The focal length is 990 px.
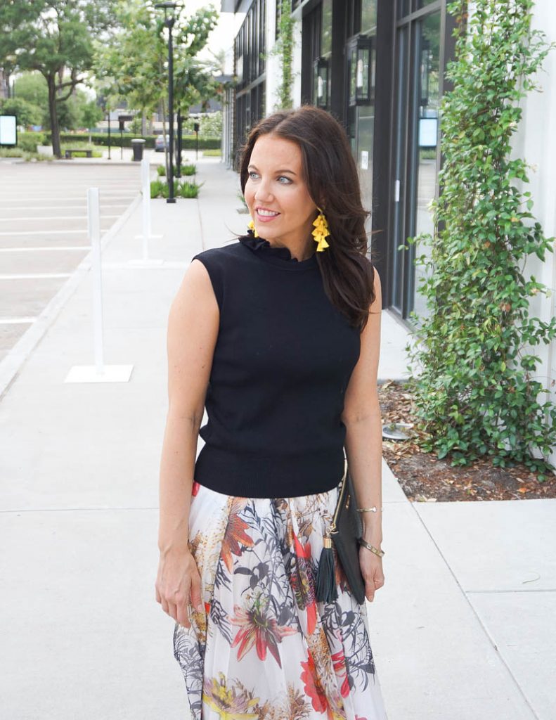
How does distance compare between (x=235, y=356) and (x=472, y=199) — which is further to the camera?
(x=472, y=199)

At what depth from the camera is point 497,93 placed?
5.01 meters

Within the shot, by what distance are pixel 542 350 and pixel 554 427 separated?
0.40 meters

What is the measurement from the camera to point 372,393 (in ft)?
7.86

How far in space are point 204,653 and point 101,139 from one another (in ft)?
258

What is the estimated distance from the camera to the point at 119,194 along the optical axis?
91.2 ft

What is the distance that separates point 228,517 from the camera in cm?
216

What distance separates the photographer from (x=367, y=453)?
2.39m

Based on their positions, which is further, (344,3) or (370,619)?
(344,3)

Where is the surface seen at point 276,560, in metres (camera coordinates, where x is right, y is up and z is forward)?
(0.00, -0.43, 2.15)

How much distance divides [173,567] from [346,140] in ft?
3.31

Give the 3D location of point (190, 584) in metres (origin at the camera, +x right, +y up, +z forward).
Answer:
(-0.19, -0.49, 2.18)

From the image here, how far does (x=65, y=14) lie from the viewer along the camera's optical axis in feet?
180

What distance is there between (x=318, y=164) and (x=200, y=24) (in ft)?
86.4

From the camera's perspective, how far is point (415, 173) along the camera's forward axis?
8.84m

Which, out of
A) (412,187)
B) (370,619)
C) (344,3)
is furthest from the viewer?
(344,3)

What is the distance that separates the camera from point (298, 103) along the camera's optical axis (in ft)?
58.0

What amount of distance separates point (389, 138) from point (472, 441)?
16.1 feet

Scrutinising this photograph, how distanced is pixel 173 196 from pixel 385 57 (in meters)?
15.0

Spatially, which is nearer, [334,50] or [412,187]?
[412,187]

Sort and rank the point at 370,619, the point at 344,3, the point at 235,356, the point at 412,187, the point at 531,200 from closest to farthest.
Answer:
the point at 235,356
the point at 370,619
the point at 531,200
the point at 412,187
the point at 344,3

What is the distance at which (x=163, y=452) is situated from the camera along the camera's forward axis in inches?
86.0

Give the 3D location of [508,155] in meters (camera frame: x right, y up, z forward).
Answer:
(1.21, 1.07, 5.23)
